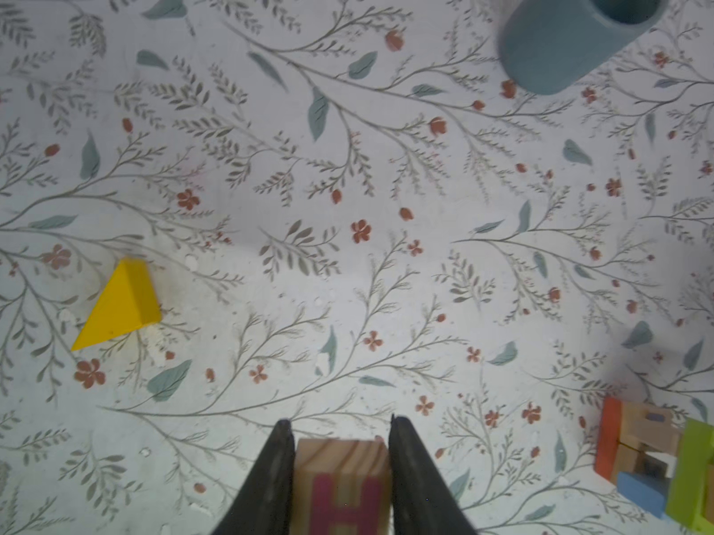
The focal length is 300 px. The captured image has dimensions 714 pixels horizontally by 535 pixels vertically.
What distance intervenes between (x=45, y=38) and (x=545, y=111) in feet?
1.280

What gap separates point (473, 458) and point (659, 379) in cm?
18.7

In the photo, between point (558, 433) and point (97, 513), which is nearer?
point (97, 513)

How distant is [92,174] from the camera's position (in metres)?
0.201

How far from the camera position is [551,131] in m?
0.271

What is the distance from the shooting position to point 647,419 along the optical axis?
0.237 m

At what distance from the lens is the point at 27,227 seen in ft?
0.629

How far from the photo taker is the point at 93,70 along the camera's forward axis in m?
0.204

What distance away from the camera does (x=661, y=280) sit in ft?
0.933

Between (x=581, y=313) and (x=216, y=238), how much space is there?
30.6 centimetres

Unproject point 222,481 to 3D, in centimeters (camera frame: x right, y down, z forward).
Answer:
(-9.4, 14.0, 20.7)

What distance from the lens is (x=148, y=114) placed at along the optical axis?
0.686 feet

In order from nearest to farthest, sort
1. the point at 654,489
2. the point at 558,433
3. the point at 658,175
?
the point at 654,489, the point at 558,433, the point at 658,175

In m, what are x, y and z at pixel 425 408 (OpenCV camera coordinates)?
(0.052, 0.103, 0.237)

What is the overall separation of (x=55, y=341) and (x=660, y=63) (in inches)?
21.63

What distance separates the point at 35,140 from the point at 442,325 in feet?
1.039

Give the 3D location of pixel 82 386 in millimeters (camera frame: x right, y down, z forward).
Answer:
(-183, 75, 194)

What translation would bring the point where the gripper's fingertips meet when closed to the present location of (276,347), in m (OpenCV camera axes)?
(-0.055, 0.004, 0.124)

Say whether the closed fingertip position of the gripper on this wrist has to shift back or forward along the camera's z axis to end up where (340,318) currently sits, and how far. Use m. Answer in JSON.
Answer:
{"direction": "forward", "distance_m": 0.133}

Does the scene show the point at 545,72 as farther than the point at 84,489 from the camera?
Yes

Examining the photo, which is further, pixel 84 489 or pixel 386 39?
pixel 386 39

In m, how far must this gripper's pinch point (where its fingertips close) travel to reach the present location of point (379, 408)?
0.146

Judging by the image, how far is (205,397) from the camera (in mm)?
208

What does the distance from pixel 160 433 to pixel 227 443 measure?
0.146ft

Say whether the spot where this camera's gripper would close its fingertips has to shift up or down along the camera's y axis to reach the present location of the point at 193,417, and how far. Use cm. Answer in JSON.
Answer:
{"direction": "down", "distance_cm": 4.8}

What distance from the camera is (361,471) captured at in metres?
0.079

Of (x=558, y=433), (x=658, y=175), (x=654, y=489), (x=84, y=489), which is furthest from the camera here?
(x=658, y=175)
